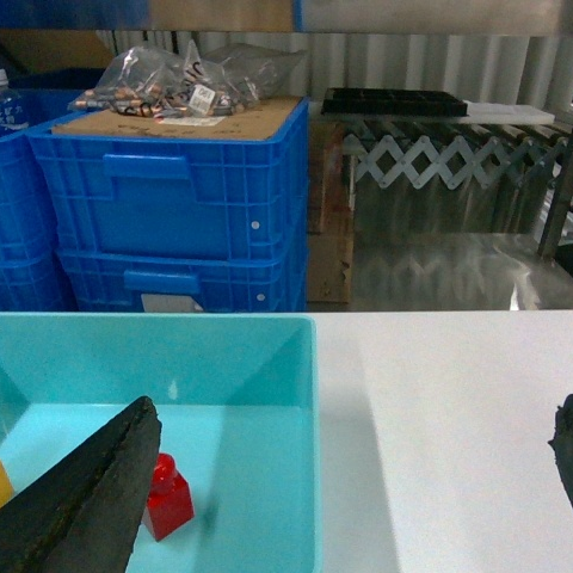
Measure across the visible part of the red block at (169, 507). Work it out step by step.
True size ≈ 5.0 cm
Edges: (163, 538), (178, 470)
Size in pixels = √((178 − 163)² + (538 − 470)²) = 70 px
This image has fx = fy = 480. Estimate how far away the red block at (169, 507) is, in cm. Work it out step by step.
Depth = focal length × true size / size in pixels = 480 × 5.0 / 70 = 34.3 cm
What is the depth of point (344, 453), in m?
0.423
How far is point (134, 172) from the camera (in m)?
0.579
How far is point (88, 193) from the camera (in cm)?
61.8
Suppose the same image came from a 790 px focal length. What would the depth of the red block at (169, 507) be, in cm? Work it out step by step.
Depth = focal length × true size / size in pixels = 790 × 5.0 / 70 = 56.4 cm
